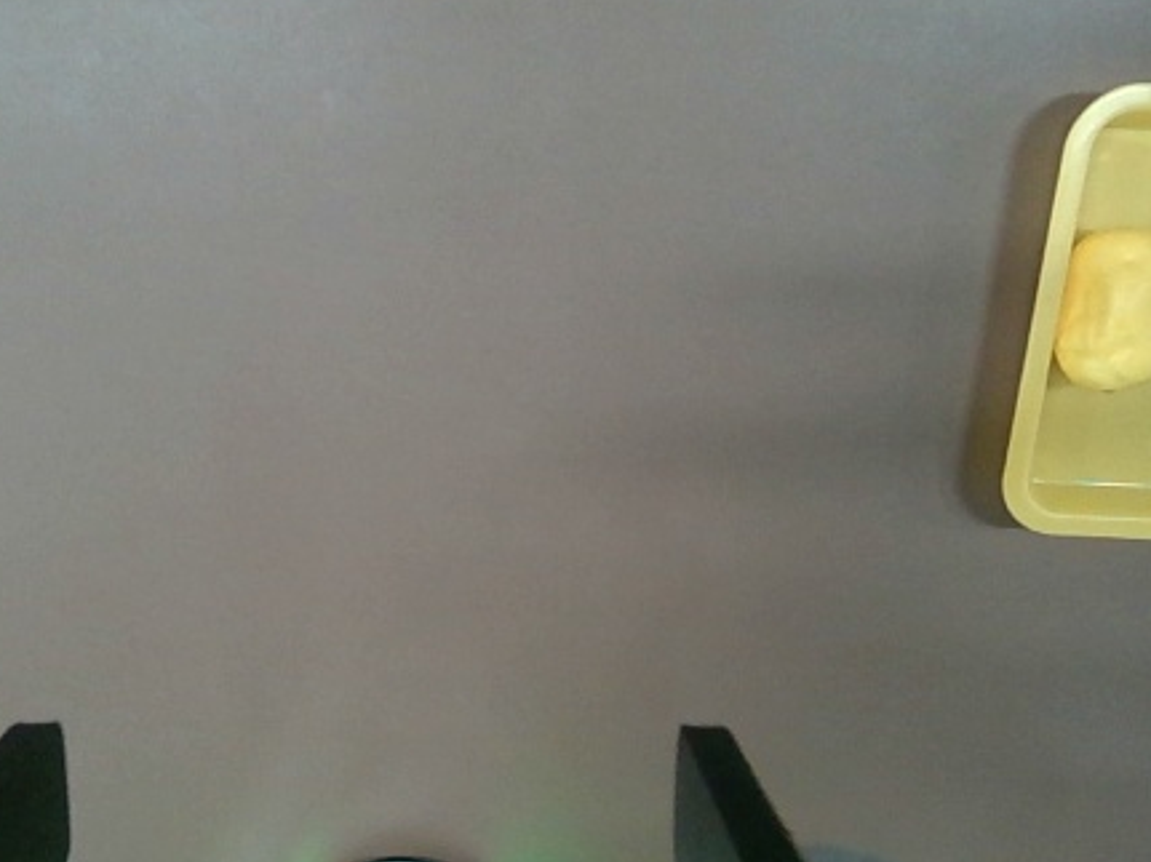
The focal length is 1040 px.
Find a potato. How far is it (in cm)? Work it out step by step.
Location: (1122, 310)
Endpoints: (1106, 391), (1140, 229)
Apparent span = sqrt((1140 - 1106)^2 + (391 - 229)^2) = 166 px
Real span: about 9.1 cm
Distance from the camera = focal length * real span / apparent span = 1040 * 9.1 / 166 = 57.0 cm
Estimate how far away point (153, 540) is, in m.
0.682
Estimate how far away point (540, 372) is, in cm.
63.7
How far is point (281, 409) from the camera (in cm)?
65.3
